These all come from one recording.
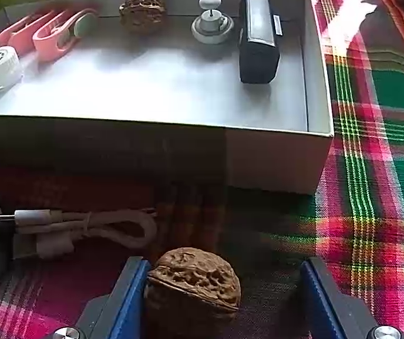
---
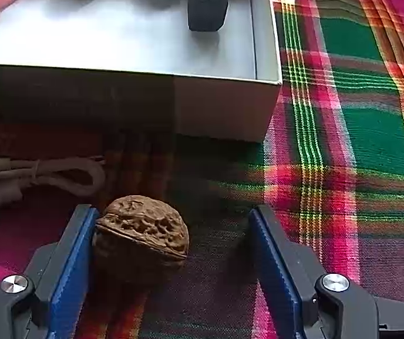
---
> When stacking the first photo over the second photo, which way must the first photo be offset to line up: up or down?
up
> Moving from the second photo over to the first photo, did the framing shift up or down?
up
